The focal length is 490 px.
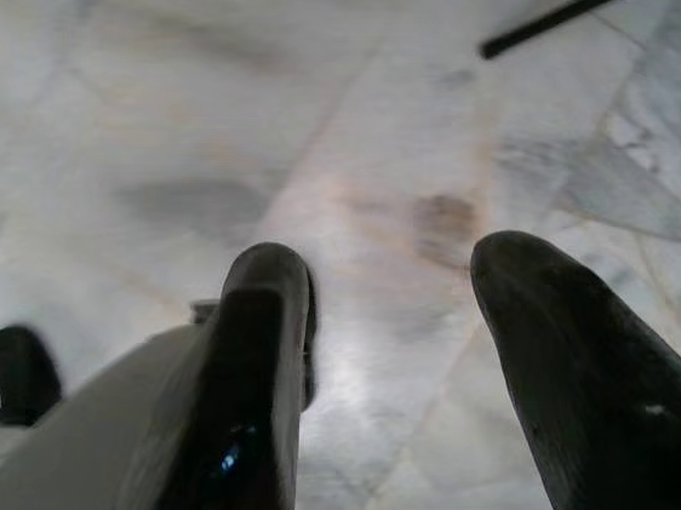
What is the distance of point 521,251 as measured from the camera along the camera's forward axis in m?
0.089

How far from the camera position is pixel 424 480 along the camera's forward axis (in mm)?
665

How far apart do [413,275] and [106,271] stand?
15.77 inches

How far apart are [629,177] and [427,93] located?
312 mm

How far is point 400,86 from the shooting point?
2.091 feet

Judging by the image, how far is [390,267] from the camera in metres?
0.648

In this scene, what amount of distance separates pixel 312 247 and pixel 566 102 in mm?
405

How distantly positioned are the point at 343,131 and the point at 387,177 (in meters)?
0.084

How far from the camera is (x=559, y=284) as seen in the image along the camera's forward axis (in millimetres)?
75

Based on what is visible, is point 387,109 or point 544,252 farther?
point 387,109

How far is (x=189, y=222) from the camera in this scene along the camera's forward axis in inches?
24.64

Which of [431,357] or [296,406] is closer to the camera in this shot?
[296,406]

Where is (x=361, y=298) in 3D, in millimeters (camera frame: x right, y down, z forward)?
(28, 57, 646)

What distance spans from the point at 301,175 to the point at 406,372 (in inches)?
11.73

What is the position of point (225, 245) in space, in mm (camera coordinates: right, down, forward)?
(-149, -13, 631)

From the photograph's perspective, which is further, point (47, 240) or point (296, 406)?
point (47, 240)

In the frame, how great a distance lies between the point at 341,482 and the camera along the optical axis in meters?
0.656

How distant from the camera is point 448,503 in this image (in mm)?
669

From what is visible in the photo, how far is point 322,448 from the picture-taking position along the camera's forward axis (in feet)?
2.138

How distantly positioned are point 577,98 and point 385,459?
1.837 feet

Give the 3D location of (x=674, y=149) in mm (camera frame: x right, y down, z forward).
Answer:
(474, -150, 685)
